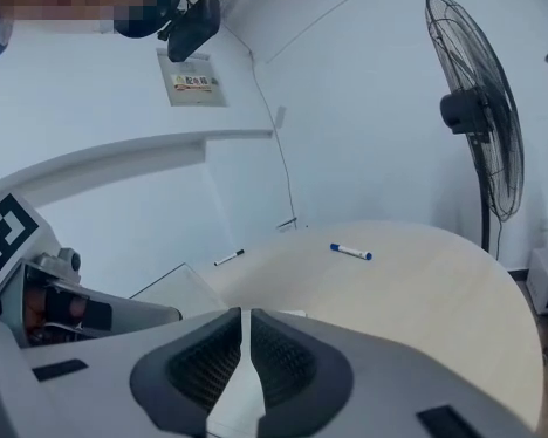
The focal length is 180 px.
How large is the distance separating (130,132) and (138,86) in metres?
0.365

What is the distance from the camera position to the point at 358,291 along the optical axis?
315 millimetres

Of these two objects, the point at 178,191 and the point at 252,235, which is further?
the point at 252,235

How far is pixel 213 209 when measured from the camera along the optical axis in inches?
47.68

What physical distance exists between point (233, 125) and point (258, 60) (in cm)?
96.1

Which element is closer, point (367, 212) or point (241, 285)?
point (241, 285)

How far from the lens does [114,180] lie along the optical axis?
0.752 meters

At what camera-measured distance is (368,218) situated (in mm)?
1332

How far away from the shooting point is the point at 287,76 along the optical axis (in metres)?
1.360

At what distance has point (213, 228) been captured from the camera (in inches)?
46.92

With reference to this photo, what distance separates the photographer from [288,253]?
0.615 meters

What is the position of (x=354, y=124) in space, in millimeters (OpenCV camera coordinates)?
(606, -687, 1196)

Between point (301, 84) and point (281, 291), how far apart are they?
5.308 ft

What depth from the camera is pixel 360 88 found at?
1.076 metres

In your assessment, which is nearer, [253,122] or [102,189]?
[102,189]

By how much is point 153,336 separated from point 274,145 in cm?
170.6

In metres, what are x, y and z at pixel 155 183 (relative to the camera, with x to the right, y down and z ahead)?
(-0.721, -0.223, 0.929)
